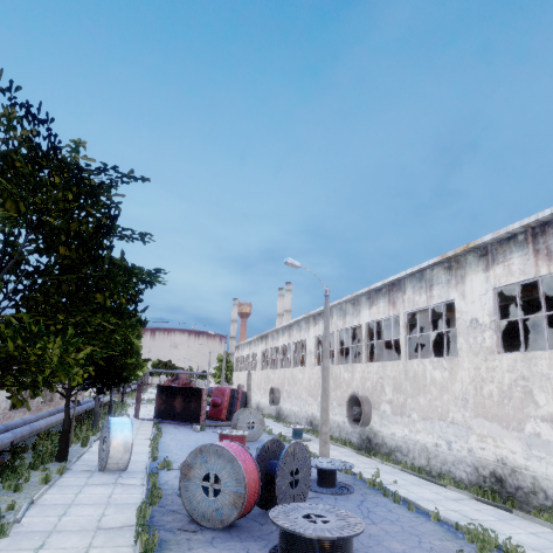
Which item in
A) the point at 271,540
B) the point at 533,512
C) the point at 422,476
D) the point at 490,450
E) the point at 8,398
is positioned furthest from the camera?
the point at 422,476

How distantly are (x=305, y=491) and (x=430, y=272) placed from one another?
41.1 feet

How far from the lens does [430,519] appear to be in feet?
37.0

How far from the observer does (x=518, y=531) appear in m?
10.9

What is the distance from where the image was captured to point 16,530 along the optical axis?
8.06 metres

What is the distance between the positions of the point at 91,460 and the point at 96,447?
317cm

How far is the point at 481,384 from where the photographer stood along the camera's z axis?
1542 centimetres

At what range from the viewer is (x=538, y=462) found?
12748 mm

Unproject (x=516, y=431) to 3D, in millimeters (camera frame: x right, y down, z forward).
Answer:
(8520, 5642, 13671)

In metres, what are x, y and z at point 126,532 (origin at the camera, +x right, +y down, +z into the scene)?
(-3.68, 6.30, 8.48)

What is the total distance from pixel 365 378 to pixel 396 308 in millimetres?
5207

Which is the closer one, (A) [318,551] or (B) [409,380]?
(A) [318,551]

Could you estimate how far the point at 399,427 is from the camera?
19.8 m

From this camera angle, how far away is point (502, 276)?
50.4ft

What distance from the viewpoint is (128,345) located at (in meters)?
16.5

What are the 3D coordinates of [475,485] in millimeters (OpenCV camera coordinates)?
(7679, 8215, 14585)

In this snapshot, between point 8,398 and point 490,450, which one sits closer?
point 8,398

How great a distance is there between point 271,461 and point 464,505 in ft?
24.0

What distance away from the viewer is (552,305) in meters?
26.6

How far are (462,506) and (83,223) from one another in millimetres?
14798

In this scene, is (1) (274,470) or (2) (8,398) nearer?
(2) (8,398)

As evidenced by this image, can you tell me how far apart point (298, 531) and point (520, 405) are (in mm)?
10449

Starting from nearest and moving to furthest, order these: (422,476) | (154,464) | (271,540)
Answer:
1. (271,540)
2. (154,464)
3. (422,476)
